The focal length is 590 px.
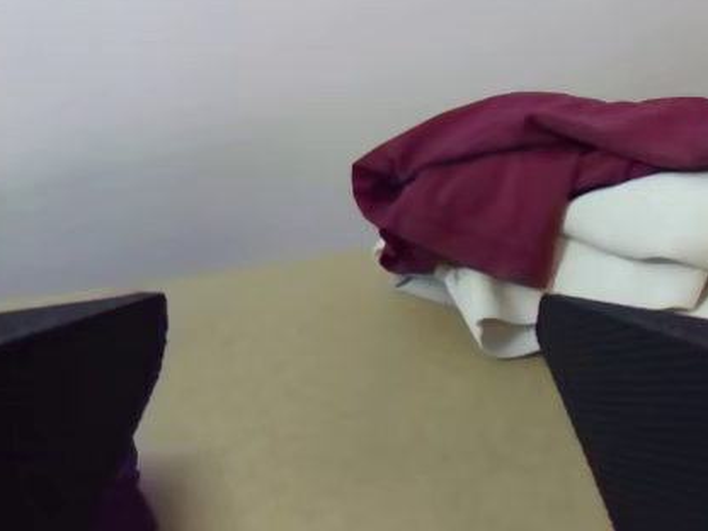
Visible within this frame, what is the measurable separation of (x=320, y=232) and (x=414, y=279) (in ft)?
0.77

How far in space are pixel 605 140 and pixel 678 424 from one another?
256mm

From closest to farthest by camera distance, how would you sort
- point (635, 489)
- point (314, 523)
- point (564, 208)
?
point (635, 489), point (314, 523), point (564, 208)

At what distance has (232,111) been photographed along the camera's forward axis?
62.3 cm

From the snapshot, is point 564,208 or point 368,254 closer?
point 564,208

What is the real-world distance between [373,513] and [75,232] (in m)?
0.60

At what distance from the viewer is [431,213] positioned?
13.58 inches

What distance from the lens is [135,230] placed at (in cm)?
69.3

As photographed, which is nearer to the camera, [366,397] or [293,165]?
[366,397]

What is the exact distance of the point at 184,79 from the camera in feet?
2.01

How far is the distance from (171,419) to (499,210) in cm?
24.6

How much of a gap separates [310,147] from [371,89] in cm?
9.3

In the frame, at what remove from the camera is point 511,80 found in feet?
1.93

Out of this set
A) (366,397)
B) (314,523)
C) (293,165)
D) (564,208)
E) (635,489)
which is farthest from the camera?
(293,165)

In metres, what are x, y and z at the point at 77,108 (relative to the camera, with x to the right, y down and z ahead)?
(-0.338, -0.180, 0.636)

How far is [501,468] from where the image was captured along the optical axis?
0.26 m

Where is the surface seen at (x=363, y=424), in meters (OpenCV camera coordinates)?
(0.005, 0.090, 0.323)

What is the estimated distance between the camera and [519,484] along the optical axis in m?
0.25

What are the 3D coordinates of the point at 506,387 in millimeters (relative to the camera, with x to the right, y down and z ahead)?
(85, 71, 320)

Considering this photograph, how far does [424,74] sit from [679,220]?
401 millimetres

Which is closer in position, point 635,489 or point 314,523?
point 635,489

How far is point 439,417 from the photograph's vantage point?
313 mm

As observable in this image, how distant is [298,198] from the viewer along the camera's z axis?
0.66m
